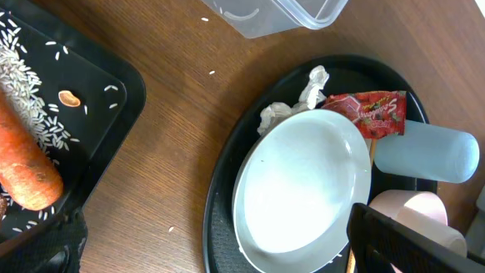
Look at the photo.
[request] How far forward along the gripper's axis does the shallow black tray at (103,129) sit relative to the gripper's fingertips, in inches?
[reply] 5 inches
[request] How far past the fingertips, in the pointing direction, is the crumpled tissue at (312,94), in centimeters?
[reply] 19 centimeters
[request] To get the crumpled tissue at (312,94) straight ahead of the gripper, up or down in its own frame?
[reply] down
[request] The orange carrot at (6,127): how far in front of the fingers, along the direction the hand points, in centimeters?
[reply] 9 centimeters
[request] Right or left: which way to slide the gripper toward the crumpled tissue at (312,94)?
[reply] right
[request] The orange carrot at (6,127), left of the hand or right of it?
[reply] left
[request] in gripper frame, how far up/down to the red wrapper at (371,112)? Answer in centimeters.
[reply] 6 centimeters down
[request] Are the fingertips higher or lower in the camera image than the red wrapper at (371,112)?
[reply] lower
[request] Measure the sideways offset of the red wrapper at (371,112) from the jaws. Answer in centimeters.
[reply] 18 centimeters to the right
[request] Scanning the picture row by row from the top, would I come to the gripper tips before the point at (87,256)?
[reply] yes
